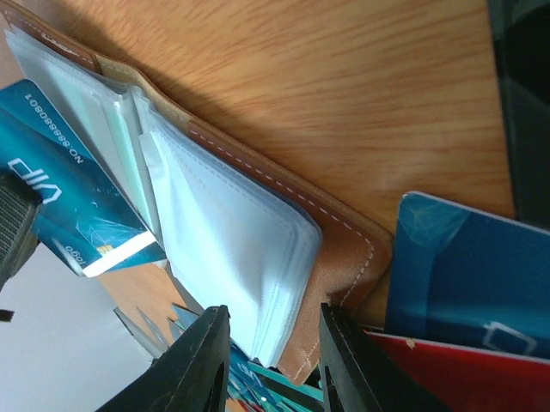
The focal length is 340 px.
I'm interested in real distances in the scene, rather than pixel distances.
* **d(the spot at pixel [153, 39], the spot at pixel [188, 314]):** 192 millimeters
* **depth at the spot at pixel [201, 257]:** 117 millimeters
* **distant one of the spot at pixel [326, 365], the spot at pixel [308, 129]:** The spot at pixel [326, 365]
